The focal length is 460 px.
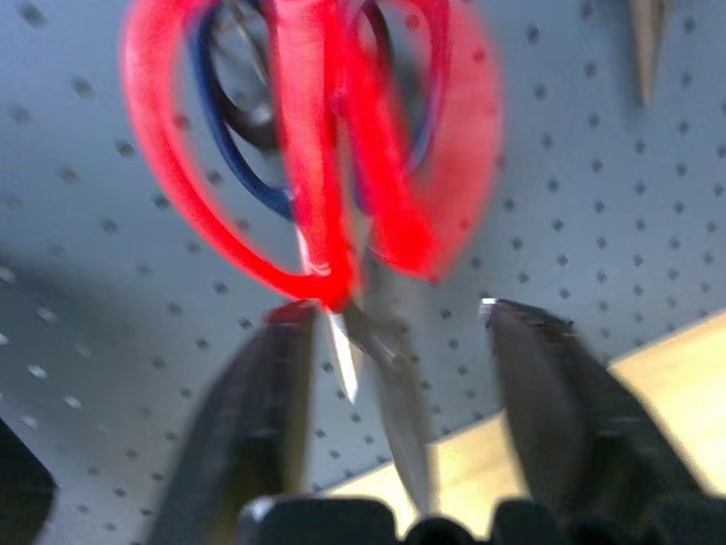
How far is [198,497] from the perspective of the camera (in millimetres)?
61

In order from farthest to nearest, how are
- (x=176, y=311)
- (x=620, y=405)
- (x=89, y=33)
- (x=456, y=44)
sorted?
(x=176, y=311) > (x=456, y=44) > (x=89, y=33) > (x=620, y=405)

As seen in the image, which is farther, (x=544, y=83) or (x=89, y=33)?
(x=544, y=83)

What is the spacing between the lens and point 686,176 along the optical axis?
0.244 metres

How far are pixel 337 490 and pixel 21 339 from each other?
0.704 feet

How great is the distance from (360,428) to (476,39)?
9.10 inches

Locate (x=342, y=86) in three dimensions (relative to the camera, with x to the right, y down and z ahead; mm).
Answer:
(-5, -49, 120)

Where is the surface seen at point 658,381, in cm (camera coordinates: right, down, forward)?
(18.9, 7.0, 28.6)

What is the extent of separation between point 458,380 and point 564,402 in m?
0.222

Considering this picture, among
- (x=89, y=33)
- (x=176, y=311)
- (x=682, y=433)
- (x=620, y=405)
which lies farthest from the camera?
(x=682, y=433)

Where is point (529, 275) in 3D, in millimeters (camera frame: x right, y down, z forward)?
(94, 2, 256)

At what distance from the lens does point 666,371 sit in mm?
289

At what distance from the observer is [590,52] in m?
0.198

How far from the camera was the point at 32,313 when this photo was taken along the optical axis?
203 millimetres

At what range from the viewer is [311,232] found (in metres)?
0.128

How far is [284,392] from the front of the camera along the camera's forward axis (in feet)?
0.251

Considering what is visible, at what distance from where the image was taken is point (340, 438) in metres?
0.297

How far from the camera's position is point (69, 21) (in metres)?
0.152

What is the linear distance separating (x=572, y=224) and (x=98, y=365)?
25.6 centimetres

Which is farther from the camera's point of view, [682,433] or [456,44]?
[682,433]

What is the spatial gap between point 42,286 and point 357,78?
0.553 ft

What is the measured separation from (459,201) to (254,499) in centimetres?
18.0

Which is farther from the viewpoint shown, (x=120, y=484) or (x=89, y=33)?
(x=120, y=484)
